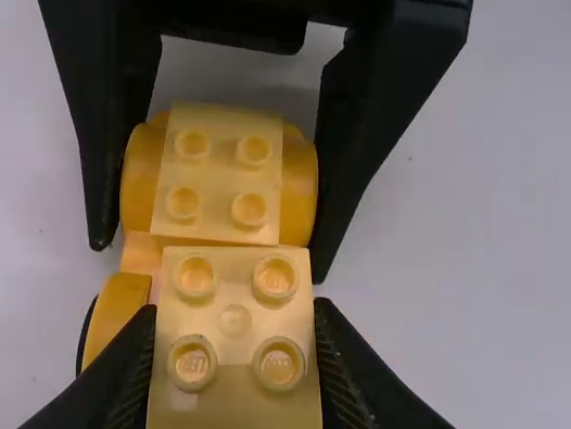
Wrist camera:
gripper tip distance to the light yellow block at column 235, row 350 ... 1.5cm
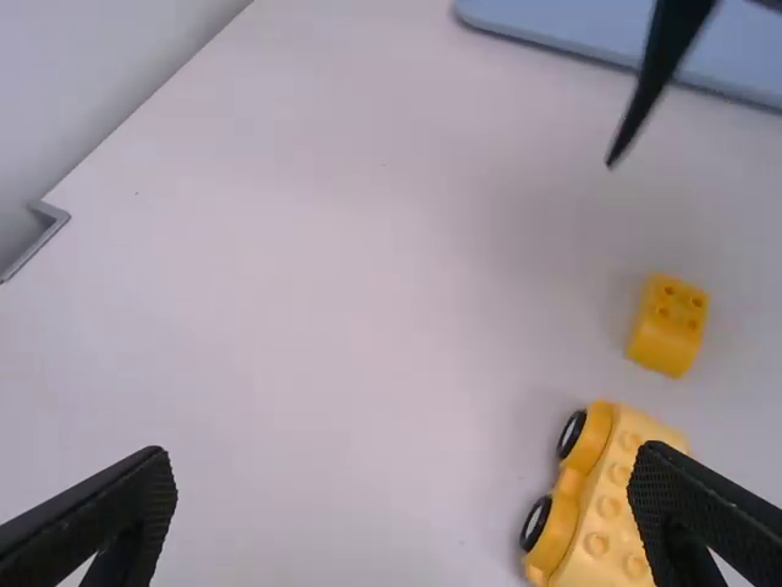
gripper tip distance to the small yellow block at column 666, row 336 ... 22.1cm
